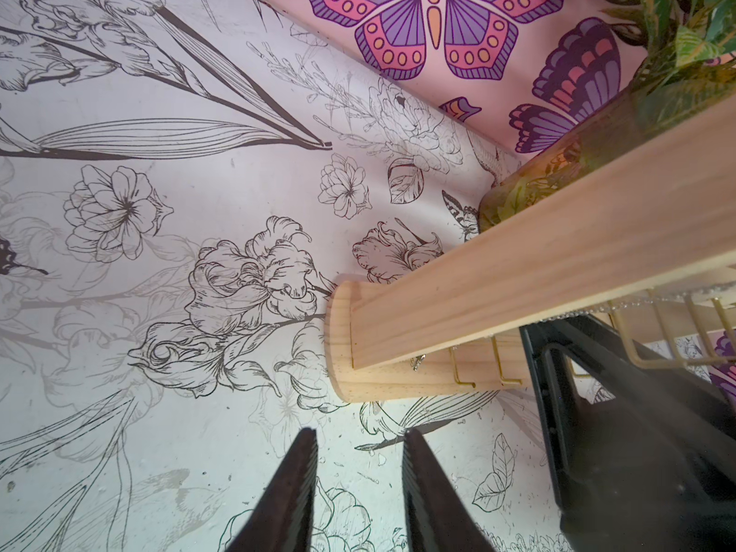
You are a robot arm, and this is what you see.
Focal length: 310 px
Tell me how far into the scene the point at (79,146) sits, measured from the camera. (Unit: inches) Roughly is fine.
Its depth is about 8in.
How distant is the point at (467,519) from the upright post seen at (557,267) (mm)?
85mm
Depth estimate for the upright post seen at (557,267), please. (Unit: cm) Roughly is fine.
It's roughly 11cm from the lens.
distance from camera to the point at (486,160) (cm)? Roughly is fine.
About 42cm from the camera.
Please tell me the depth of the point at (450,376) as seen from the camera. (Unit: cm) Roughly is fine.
About 27cm.
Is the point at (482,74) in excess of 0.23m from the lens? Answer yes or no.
Yes.
